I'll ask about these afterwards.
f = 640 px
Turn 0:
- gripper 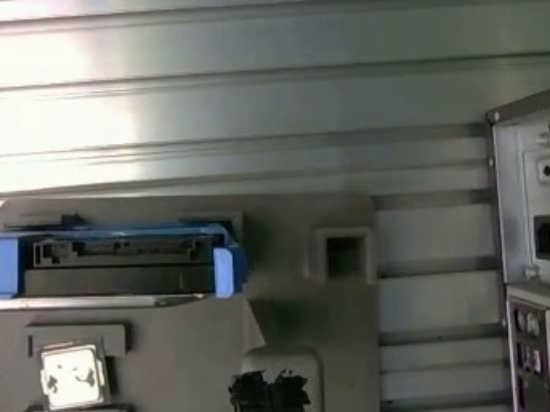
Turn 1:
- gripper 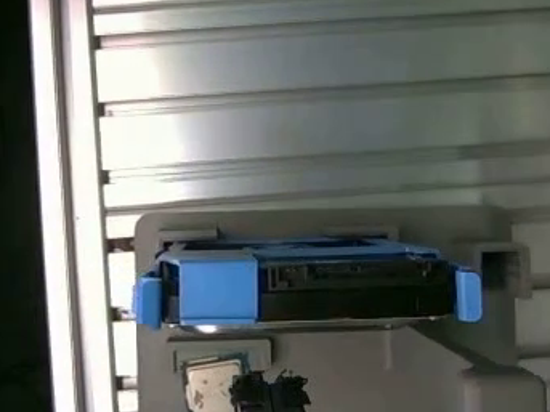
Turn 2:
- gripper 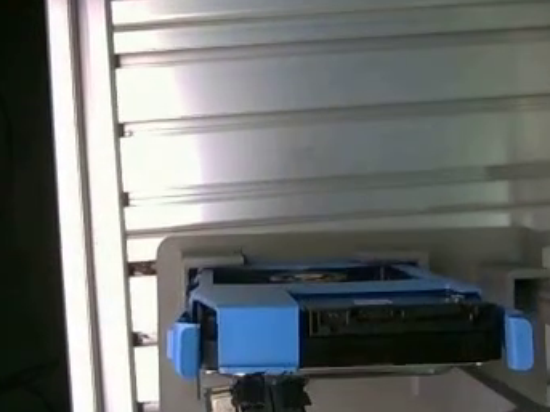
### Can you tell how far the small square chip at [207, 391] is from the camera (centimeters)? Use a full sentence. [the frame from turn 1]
The estimated depth of the small square chip at [207, 391] from the camera is 34.6 cm.

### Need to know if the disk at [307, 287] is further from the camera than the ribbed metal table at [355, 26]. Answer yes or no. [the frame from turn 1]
No.

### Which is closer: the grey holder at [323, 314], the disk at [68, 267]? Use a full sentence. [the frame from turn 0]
Measured from the camera, the closer of the grey holder at [323, 314] and the disk at [68, 267] is the disk.

